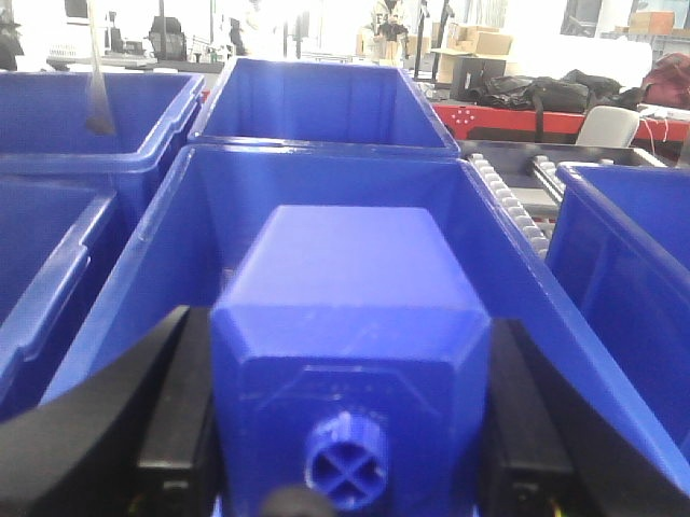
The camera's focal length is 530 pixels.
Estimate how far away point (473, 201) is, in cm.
58.7
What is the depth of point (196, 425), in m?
0.08
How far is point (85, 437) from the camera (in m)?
0.07
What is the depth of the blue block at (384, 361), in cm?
8.0
